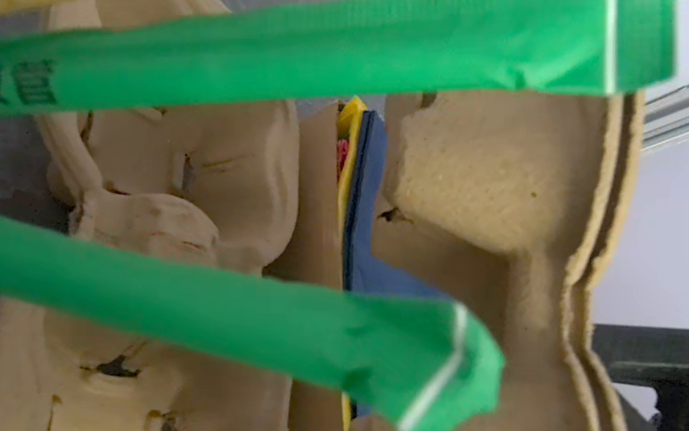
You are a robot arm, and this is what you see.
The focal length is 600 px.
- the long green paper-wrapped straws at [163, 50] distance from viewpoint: 8.9 centimeters
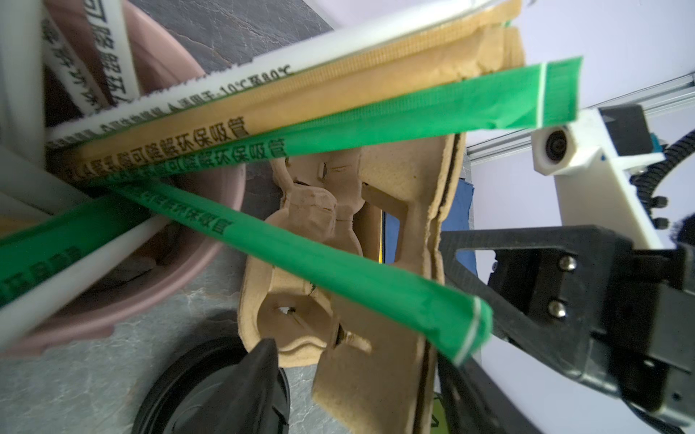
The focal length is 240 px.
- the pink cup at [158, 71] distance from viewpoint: 9.4 centimeters
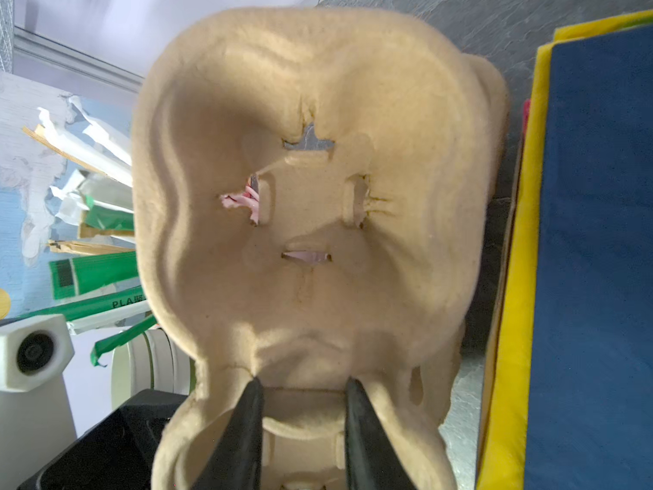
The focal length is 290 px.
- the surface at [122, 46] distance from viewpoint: 49.7 centimeters
